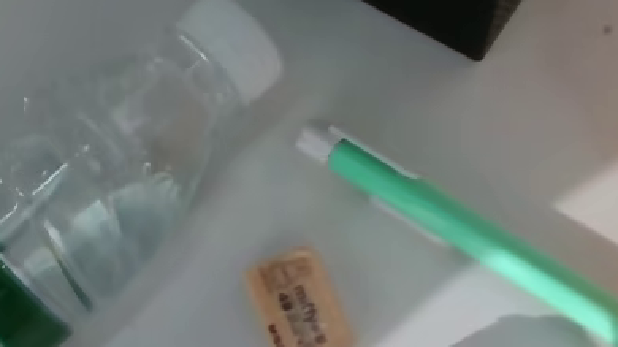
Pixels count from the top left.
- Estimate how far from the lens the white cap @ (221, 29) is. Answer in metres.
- 0.277 m
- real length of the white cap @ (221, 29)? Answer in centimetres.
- 3.3 cm
